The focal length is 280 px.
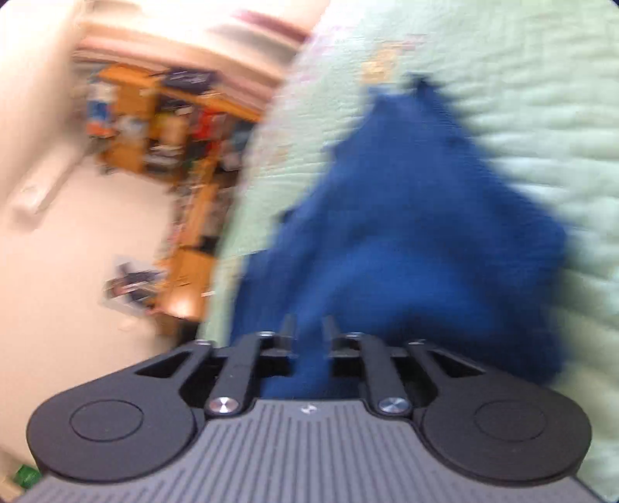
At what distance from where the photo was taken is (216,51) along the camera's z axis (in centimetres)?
177.0

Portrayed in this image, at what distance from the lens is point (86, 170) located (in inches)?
82.50

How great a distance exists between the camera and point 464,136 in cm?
14.0

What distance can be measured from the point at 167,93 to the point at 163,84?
3.47 inches

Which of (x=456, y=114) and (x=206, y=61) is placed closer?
(x=456, y=114)

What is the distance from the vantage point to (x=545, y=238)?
0.080m

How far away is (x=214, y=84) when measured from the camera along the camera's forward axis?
197.7cm

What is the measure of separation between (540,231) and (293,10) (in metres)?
2.403

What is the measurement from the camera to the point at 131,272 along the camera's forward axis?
74.98 inches

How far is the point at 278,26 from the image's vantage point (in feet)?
5.530

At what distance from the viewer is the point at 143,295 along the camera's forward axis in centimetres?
184.5

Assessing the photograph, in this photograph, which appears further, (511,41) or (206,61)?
(206,61)

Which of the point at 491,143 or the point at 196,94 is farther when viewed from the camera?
the point at 196,94

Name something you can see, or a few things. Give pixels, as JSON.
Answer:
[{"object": "garment", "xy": [406, 232]}]

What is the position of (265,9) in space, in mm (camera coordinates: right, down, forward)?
(-336, -1852, 1632)

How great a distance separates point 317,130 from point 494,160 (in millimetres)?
371

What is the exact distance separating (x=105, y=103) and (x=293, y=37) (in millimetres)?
1650

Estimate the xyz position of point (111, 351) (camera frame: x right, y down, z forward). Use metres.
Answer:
(-1.373, 0.700, 1.574)
